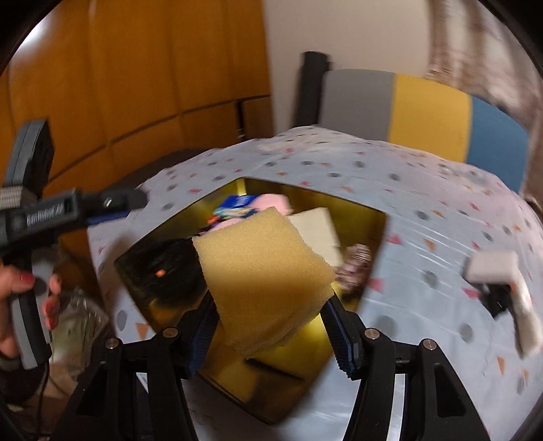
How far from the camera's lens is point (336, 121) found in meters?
0.890

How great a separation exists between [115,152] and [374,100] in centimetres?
116.2

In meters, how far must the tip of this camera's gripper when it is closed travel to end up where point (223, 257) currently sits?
0.041

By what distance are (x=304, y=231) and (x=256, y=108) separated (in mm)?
1252

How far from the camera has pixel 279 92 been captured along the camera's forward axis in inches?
48.82

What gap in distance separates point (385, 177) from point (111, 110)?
3.325 feet

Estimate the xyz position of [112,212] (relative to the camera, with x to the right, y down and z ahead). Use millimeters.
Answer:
(-119, -19, 125)

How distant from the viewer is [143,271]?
0.225 meters

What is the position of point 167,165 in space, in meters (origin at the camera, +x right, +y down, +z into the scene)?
(-0.378, -0.264, 0.675)

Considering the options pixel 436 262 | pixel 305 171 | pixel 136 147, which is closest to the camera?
pixel 436 262

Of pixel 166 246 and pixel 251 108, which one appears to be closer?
pixel 166 246

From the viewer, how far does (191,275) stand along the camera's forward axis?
0.744 feet

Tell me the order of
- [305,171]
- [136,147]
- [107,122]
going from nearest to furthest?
[305,171] → [107,122] → [136,147]

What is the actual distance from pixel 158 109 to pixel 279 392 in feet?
3.486

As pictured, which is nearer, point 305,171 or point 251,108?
point 305,171

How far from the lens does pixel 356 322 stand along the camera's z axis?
0.082 m

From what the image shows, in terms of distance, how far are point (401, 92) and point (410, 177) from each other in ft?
1.785

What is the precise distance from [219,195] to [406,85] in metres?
0.948

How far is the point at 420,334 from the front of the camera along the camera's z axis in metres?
0.170

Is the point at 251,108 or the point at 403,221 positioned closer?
the point at 403,221

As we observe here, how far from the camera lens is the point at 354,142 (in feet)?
2.082

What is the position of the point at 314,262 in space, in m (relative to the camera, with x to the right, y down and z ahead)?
(0.022, 0.013, 0.102)

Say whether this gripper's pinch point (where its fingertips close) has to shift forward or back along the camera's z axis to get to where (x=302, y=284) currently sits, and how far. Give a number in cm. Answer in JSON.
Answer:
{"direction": "back", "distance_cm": 3.5}

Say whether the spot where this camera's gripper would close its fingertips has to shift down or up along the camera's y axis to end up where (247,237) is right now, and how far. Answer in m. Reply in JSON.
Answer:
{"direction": "up", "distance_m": 0.036}

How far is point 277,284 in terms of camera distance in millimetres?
96

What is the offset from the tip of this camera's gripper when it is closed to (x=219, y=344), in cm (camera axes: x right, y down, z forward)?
(-5.3, 7.4, 6.1)

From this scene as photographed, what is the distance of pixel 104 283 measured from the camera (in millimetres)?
266
